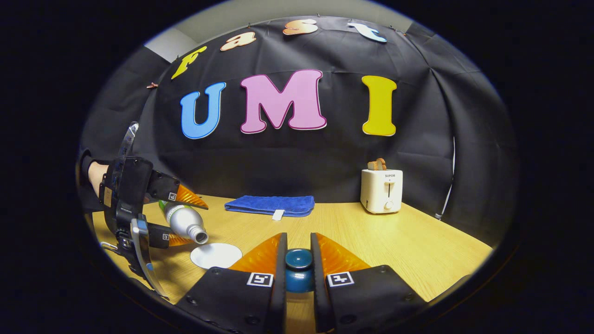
Of point column 210, row 161 and point column 358, row 77, the one in front from the camera's view is point column 358, row 77.
The photo places point column 216, row 94 at a depth of 58.9cm.
Seen from the camera, point column 355, row 201 lies at a depth of 65.7cm.
Given point column 337, row 202 and point column 269, row 280, the farther one from the lens is point column 337, row 202.
